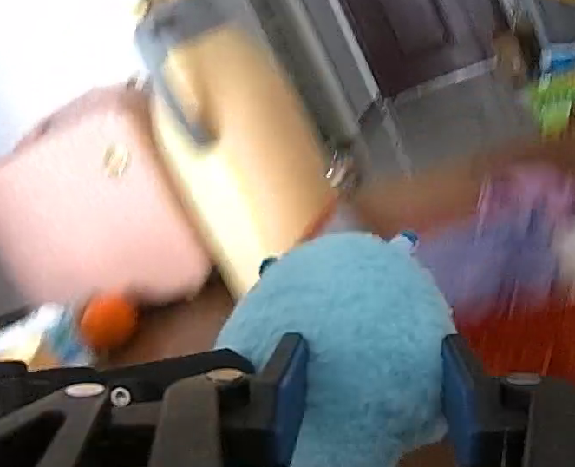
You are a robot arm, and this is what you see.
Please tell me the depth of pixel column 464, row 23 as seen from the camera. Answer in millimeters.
roughly 4445 mm
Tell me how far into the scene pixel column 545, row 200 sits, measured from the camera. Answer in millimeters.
roughly 428 mm
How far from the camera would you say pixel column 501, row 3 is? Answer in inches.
roughly 168.8 in
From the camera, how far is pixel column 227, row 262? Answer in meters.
roughly 0.649 m
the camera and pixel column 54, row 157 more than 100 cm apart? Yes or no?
no
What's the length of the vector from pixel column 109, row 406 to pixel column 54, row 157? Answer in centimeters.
roughly 64.5 cm
